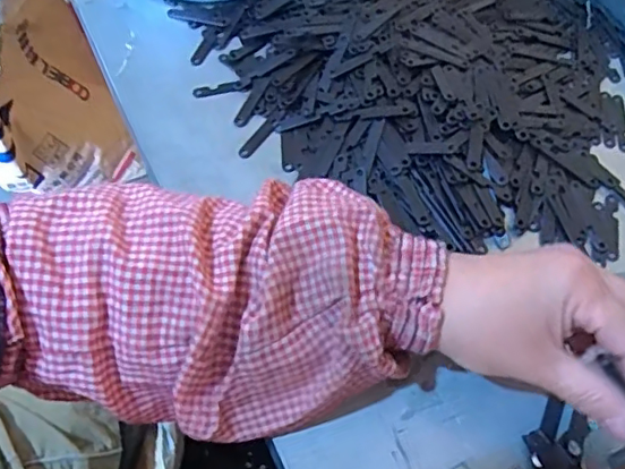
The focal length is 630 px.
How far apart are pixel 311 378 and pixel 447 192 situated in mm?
163

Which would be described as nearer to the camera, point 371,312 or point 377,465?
point 371,312

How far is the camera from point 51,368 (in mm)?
310

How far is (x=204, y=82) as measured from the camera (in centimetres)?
45.9

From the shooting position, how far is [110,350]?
1.024 feet

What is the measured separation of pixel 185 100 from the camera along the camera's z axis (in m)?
0.449

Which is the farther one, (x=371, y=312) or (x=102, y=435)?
(x=102, y=435)

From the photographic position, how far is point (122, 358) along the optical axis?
0.313 m

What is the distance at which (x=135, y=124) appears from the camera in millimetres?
437

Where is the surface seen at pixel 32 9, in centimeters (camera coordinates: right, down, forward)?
(-51.9, -41.7, 115.4)

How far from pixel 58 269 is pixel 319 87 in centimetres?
23.3

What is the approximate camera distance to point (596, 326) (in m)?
0.289

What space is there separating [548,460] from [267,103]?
0.287 meters

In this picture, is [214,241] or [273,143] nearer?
[214,241]

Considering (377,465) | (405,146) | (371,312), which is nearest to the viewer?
(371,312)

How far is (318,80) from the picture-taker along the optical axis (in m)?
0.457

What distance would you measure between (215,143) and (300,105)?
6.6 cm

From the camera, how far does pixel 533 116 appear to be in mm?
450

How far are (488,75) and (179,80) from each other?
22.3 cm

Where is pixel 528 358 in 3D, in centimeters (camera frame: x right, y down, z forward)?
(10.1, 5.8, 30.0)

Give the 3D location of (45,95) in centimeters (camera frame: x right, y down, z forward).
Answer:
(-52.4, -27.3, 122.7)

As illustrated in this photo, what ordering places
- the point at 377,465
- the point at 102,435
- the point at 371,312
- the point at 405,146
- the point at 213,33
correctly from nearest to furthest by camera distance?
the point at 371,312 → the point at 377,465 → the point at 405,146 → the point at 213,33 → the point at 102,435

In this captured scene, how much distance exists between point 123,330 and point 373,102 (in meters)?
0.235
